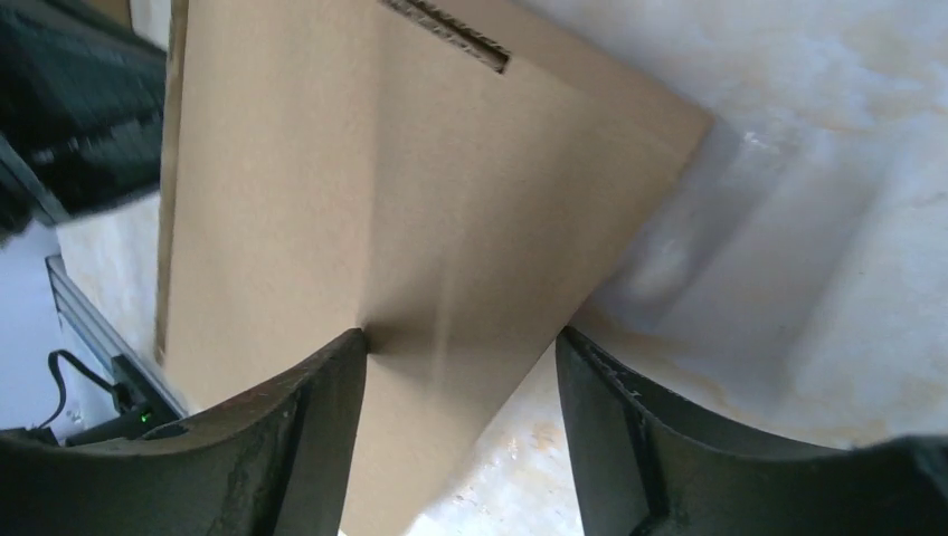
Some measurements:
Is the tool tip left of the plain brown corrugated paper box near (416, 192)? No
Could you estimate how far the plain brown corrugated paper box is from the camera? In centimetres, please. 12.1 centimeters
